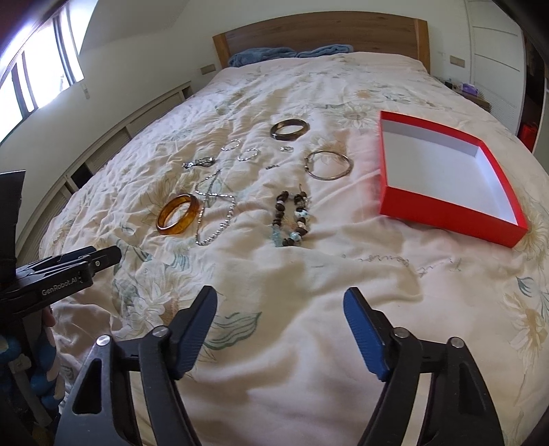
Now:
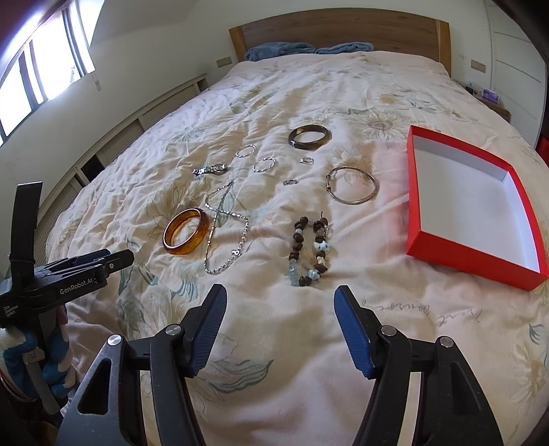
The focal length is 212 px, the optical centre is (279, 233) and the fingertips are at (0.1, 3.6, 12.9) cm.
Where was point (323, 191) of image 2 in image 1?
[301, 171]
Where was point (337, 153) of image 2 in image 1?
[314, 140]
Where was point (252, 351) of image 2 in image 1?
[241, 304]
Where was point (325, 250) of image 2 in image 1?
[305, 217]
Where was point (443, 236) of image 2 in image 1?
[413, 191]
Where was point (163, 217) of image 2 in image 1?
[155, 205]
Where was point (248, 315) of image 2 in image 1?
[236, 272]
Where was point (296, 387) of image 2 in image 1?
[285, 338]
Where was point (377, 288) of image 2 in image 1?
[355, 243]
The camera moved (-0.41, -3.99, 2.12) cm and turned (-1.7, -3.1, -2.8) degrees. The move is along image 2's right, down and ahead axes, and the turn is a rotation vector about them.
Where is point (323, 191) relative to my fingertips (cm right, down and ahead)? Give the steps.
Same point in image 1: (301, 171)
Lens distortion: small
Without the rotation = (301, 171) rotated by (1.7, 3.1, 2.8) degrees = (316, 165)
Parallax in y = 165 - 191 = -26 px
Pixels from centre = 165 - 233 = -68 px
Depth = (focal length · move down - pixels from centre · move ahead) / parallax = (212 · (-3.99) - (-68) · 2.12) / (-26) = (-845.88 - (-144.16)) / (-26) = -701.72 / (-26) = 27.0 cm
Right of the camera ≈ 5.7 cm
Down from the camera ≈ -5.6 cm
Offset = (right, down, depth) - fingertips = (5.7, -5.6, 27.0) - (0.1, 3.6, 12.9) = (5.6, -9.2, 14.1) cm
Between the fingers? no
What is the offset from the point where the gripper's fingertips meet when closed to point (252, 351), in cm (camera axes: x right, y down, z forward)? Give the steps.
Same point in image 1: (241, 304)
Lens distortion: too large to triangulate
Depth ≈ 14.4 cm
Right of the camera ≈ -2.1 cm
Down from the camera ≈ 9.0 cm
Offset = (right, down, depth) - fingertips = (-2.1, 9.0, 14.4) - (0.1, 3.6, 12.9) = (-2.2, 5.4, 1.5) cm
Between the fingers? no
